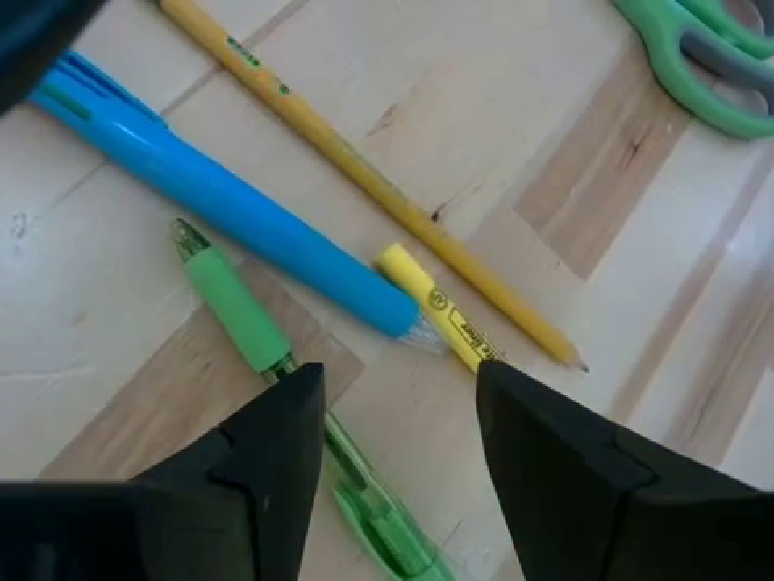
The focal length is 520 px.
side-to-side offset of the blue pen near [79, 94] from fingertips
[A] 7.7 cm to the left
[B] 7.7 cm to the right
[A] 7.7 cm to the left
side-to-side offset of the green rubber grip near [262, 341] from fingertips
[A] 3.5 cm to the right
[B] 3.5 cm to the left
[B] 3.5 cm to the left
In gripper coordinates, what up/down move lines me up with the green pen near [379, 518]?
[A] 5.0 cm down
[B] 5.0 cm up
[A] 5.0 cm down
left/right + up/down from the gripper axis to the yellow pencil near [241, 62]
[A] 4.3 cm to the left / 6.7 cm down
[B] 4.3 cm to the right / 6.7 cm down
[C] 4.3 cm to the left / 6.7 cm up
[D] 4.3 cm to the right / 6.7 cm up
[C] 4.3 cm to the left / 6.7 cm up
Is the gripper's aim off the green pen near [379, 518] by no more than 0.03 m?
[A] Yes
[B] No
[B] No
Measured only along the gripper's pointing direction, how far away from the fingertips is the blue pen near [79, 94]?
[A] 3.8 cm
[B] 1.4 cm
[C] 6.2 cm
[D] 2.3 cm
[A] 3.8 cm
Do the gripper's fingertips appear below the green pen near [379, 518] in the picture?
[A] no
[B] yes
[A] no
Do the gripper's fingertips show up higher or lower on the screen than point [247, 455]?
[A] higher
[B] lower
[A] higher
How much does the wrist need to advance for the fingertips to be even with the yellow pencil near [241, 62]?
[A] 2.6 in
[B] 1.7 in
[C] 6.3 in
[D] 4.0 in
[A] 2.6 in
